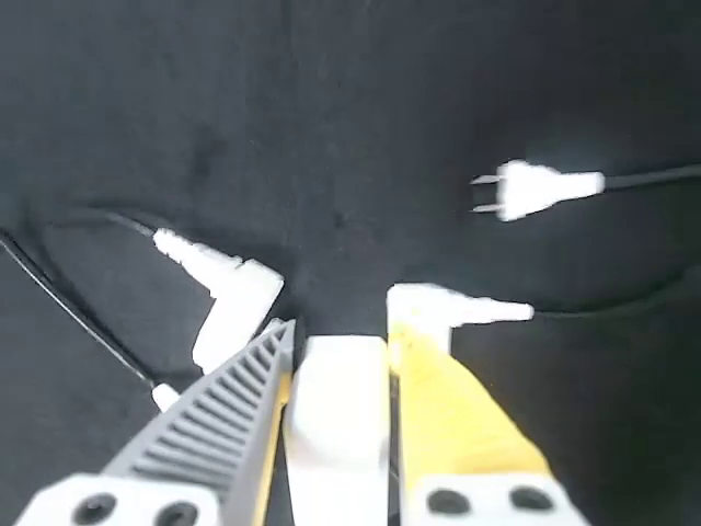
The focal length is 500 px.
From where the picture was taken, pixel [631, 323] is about 0.239 m away.
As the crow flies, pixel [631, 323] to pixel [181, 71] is 0.241 m.
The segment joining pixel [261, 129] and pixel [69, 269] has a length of 0.124 m.
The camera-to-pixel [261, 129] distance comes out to 0.229 m.
